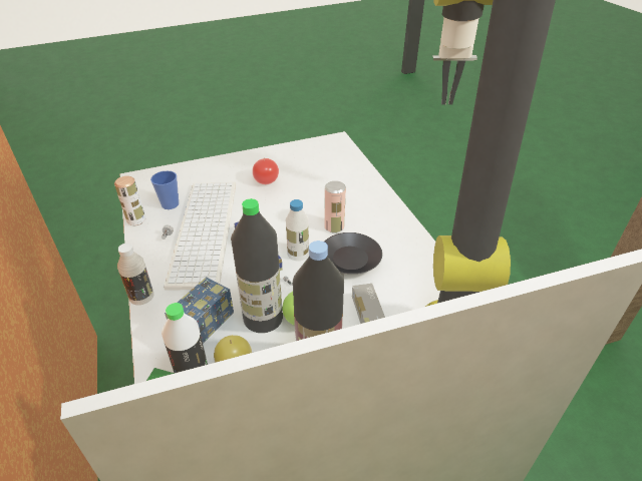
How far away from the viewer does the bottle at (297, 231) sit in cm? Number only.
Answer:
116.2
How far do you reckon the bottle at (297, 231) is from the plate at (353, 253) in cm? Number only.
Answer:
16.5
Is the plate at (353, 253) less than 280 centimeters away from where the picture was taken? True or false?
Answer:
true
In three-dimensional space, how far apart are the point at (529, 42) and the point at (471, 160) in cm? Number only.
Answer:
18.6
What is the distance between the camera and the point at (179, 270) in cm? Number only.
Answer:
117.5
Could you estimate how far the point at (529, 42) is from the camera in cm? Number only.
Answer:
68.7
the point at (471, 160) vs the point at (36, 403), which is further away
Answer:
point at (36, 403)
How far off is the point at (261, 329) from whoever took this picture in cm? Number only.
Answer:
104.1
